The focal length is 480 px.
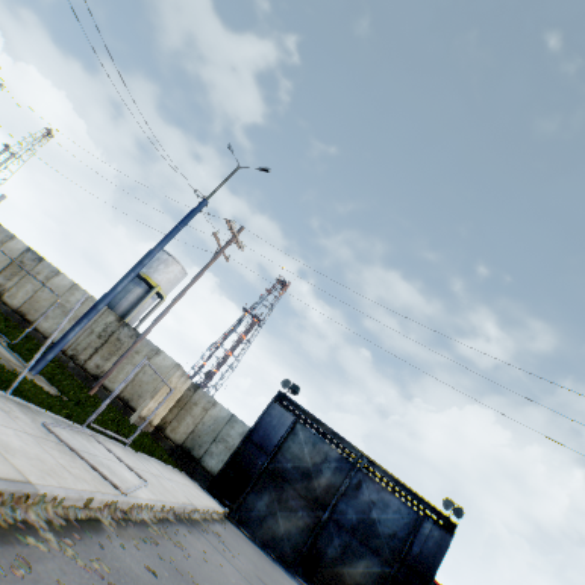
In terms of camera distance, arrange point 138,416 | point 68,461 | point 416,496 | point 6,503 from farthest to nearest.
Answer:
1. point 416,496
2. point 138,416
3. point 68,461
4. point 6,503

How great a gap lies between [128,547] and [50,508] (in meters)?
1.64

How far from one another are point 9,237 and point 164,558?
24632 mm

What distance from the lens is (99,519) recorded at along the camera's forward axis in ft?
24.8

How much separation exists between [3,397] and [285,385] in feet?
65.7

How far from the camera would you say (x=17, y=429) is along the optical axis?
7.55 metres

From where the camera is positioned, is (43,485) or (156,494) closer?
(43,485)

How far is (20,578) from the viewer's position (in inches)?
169

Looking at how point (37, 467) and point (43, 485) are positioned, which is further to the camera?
point (37, 467)

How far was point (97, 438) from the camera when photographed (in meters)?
13.1

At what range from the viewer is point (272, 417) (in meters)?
27.0

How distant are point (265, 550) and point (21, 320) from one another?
16377 millimetres

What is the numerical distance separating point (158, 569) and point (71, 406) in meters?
7.79

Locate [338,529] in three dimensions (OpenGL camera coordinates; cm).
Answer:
(234, -1139, -2512)

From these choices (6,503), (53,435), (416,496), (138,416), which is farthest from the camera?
(416,496)

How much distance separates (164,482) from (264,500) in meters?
11.4

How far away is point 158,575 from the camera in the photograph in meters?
7.30

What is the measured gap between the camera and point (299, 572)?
24.3 meters

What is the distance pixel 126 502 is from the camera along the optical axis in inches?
355

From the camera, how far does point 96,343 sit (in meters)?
25.1

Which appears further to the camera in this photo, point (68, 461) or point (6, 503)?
point (68, 461)

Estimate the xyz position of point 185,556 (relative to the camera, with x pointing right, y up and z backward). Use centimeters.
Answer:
(-195, -481, -966)

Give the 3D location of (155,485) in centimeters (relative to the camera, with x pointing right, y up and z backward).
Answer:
(-351, -489, -1333)
